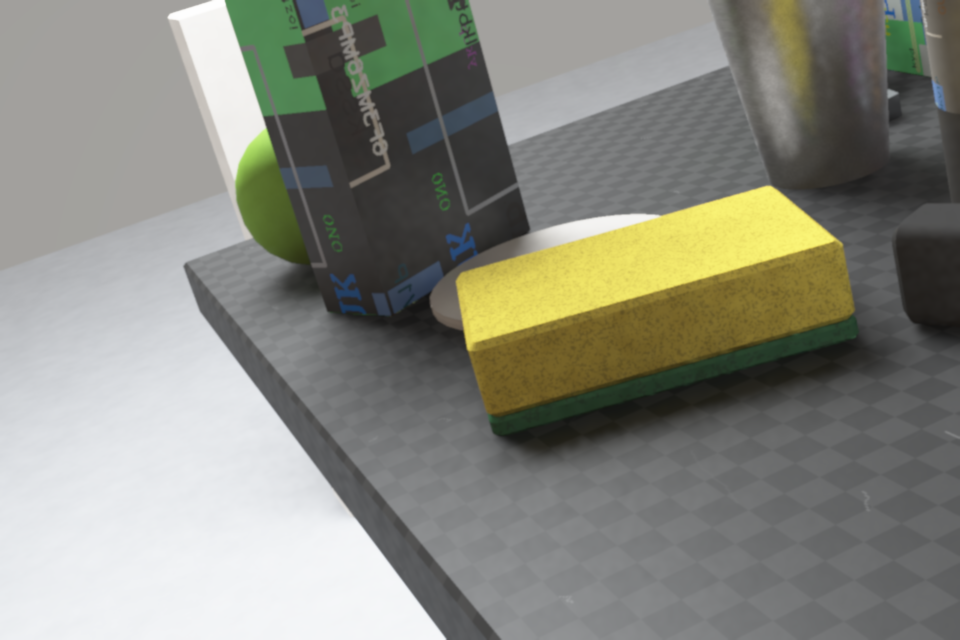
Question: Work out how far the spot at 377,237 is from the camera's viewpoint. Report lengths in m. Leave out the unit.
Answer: 0.50

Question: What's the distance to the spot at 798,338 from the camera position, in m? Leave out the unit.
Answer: 0.38

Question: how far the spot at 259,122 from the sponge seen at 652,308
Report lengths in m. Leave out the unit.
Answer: 1.60

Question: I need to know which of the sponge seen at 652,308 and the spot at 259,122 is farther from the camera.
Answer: spot at 259,122

